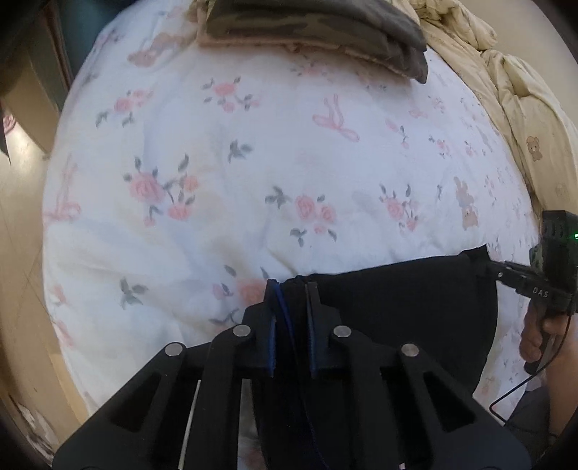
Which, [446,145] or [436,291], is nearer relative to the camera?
[436,291]

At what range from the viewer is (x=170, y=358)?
0.062 m

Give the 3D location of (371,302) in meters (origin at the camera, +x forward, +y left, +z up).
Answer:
(0.144, -0.058, -0.048)

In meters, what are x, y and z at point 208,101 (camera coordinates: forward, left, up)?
(0.154, 0.067, 0.112)

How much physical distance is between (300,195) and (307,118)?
0.265ft

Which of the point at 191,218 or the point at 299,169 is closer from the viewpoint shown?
the point at 191,218

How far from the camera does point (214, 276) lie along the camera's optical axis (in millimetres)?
123

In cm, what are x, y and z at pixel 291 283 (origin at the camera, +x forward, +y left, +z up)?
(12.7, -0.2, -2.9)

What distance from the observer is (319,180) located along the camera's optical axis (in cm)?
16.5

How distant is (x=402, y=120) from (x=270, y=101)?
0.567ft

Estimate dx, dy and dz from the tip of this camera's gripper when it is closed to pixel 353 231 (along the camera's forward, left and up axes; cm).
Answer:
(3.2, -4.8, 3.7)

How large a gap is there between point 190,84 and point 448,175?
0.315 meters

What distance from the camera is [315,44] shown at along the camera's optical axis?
19.2 cm

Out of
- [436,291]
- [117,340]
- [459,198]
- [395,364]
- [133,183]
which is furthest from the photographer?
[459,198]

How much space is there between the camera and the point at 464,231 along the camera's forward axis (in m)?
0.217

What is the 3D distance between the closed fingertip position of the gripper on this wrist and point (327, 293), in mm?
27

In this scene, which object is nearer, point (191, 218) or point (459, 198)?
point (191, 218)

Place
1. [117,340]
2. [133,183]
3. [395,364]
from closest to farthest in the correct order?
[395,364], [117,340], [133,183]

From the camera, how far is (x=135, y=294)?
102mm

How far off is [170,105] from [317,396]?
0.232 metres

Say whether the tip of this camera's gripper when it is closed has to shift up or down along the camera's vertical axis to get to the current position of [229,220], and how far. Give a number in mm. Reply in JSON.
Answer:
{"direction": "up", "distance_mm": 44}

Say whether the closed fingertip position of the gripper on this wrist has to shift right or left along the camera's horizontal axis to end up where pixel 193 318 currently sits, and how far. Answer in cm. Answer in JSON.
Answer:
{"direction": "left", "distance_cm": 5.4}

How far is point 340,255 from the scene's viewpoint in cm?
15.3

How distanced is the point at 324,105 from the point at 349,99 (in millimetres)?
42

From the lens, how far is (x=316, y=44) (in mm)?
191

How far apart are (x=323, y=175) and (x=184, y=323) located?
14.2cm

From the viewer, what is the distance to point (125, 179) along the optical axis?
116mm
